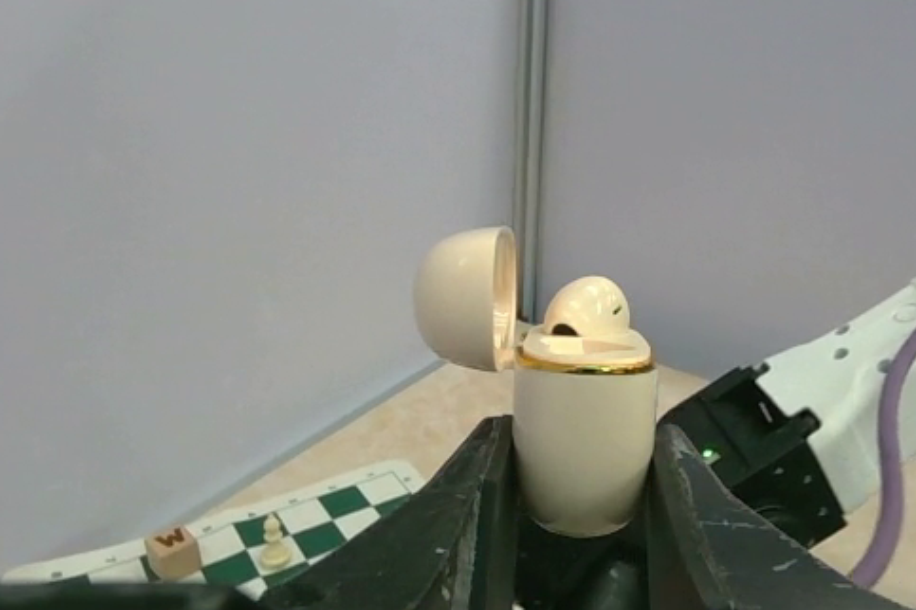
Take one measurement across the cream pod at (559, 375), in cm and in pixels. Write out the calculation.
True size ≈ 4.8 cm
Edges: (471, 231), (637, 503)
Size in the image = √((637 - 471)² + (503 - 231)²) = 319 px
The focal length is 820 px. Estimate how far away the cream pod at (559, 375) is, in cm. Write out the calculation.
Distance from the camera = focal length × true size / size in the image = 820 × 4.8 / 319 = 12.3 cm
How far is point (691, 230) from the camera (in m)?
0.99
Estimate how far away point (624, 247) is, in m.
1.04
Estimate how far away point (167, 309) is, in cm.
66.7
